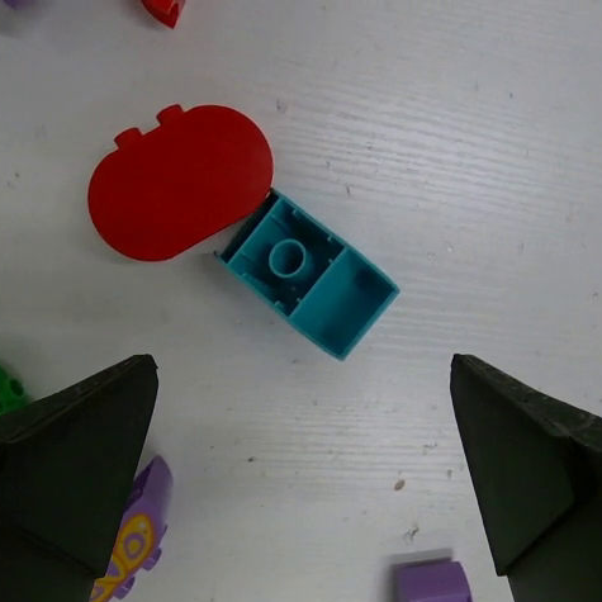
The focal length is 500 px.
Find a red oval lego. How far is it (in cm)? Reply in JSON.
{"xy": [179, 183], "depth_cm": 16.2}
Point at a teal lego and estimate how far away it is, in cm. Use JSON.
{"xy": [306, 271], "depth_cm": 16.4}
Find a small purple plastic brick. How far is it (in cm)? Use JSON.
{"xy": [430, 583], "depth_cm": 22.9}
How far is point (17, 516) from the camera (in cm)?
8.3
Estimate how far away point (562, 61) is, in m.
0.205
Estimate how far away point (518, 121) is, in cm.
20.7
